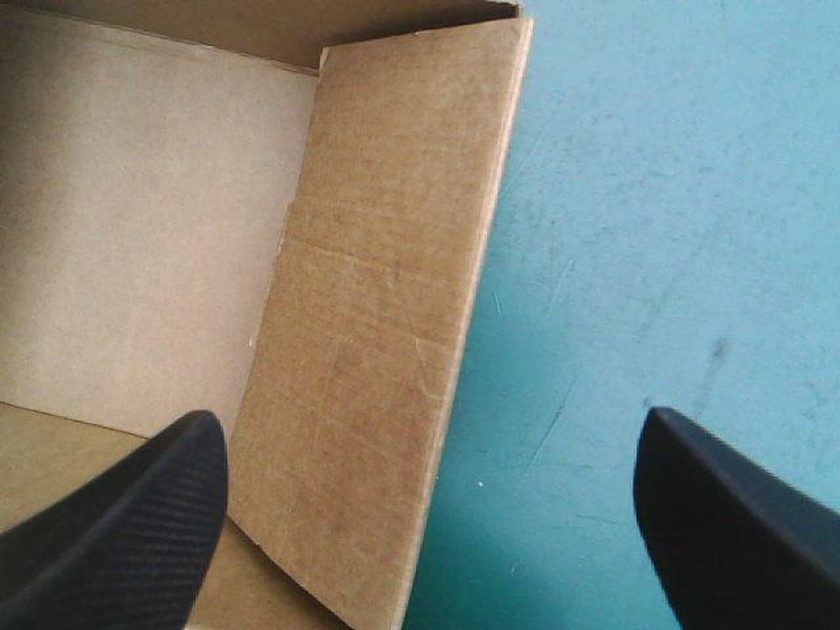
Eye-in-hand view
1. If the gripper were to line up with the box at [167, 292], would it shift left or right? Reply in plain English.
left
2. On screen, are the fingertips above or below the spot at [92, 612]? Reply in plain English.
The fingertips appear above the spot at [92, 612] in the image.
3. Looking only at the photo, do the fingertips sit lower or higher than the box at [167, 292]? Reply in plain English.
The fingertips are lower in the photo.
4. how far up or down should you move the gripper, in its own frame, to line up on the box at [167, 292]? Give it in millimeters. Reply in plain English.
Move the gripper 33 millimetres down.
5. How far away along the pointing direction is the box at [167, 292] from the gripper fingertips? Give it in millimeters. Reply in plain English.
Roughly 168 millimetres ahead of the tips.
